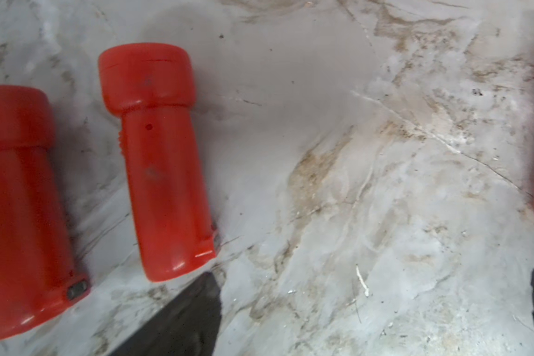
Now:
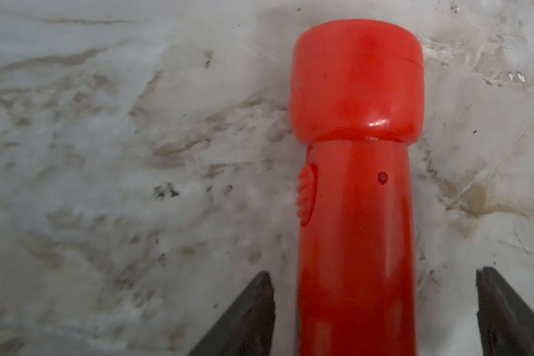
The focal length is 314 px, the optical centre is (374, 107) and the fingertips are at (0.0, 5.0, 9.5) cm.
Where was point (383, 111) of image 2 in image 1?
out of view
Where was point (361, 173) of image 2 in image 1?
out of view
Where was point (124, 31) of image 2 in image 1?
[463, 11]
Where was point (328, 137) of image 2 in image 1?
out of view
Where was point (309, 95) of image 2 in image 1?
out of view
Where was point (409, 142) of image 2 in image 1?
out of view
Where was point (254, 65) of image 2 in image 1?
[519, 39]
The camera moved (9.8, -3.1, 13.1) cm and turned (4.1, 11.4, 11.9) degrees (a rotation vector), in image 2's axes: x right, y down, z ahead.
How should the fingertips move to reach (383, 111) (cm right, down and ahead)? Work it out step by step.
Match in image 1: out of view, so can't triangulate
Estimated depth ≈ 9.1 cm
Right of the camera = (x - centre x) · depth / focal length = (383 - 374) · 9.1 / 314 = 0.3 cm
Down from the camera = (y - centre y) · depth / focal length = (111 - 107) · 9.1 / 314 = 0.1 cm
Offset = (right, down, depth) - fingertips = (0.3, 0.1, 9.1) - (0.0, 5.0, 9.5) = (0.3, -4.9, -0.4) cm
Would closing now pinch that exact spot? no
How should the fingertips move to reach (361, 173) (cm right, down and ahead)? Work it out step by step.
Match in image 1: out of view, so can't triangulate
Estimated depth ≈ 8.9 cm
Right of the camera ≈ -0.4 cm
Down from the camera ≈ 1.7 cm
Offset = (right, down, depth) - fingertips = (-0.4, 1.7, 8.9) - (0.0, 5.0, 9.5) = (-0.4, -3.3, -0.6) cm
Would closing now pinch that exact spot? no
